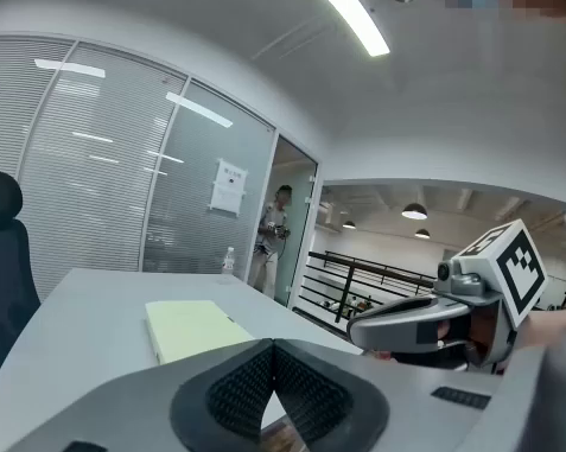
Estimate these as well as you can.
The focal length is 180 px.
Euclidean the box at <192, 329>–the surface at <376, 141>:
294 centimetres.
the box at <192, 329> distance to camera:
38 centimetres.
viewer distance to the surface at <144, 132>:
111 centimetres.
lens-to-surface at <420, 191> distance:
278 centimetres.
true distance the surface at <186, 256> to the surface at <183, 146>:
95 centimetres.
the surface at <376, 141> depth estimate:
237 centimetres.
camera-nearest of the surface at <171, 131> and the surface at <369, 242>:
The surface at <171, 131>.
